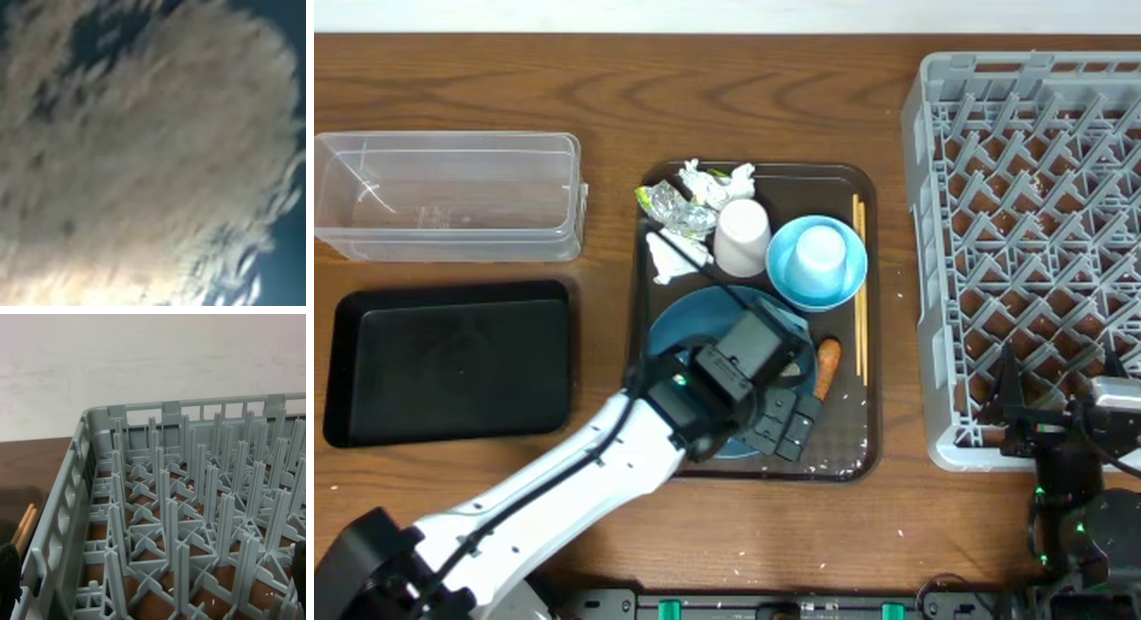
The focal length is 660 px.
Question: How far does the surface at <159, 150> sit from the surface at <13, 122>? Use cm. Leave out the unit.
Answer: 3.4

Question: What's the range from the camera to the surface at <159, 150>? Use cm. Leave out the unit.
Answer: 15.8

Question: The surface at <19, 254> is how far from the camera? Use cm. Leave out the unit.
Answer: 16.1

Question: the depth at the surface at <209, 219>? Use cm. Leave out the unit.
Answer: 15.9

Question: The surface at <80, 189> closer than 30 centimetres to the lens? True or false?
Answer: true

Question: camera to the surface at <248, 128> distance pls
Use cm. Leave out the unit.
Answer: 15.5

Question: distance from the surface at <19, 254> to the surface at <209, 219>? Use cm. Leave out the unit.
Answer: 4.5

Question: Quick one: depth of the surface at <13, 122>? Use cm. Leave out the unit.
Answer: 16.1

